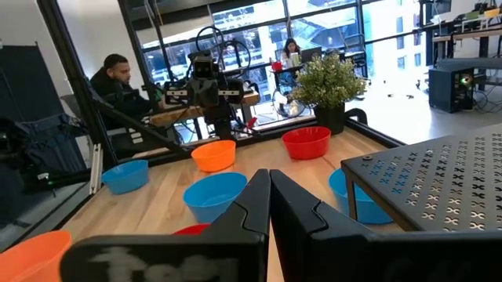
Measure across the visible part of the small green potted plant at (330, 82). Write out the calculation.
True size ~ 15.2 cm
Edges: (314, 114), (342, 61)
Size in the image = sqrt((342 - 314)**2 + (114 - 61)**2) = 60 px
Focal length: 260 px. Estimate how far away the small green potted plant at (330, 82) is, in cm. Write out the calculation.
Depth = focal length * true size / size in the image = 260 * 15.2 / 60 = 65.9 cm
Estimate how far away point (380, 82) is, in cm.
435.9
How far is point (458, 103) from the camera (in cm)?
297.4
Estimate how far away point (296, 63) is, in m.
4.186
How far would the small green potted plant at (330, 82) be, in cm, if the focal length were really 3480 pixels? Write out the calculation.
Depth = focal length * true size / size in the image = 3480 * 15.2 / 60 = 881.6 cm
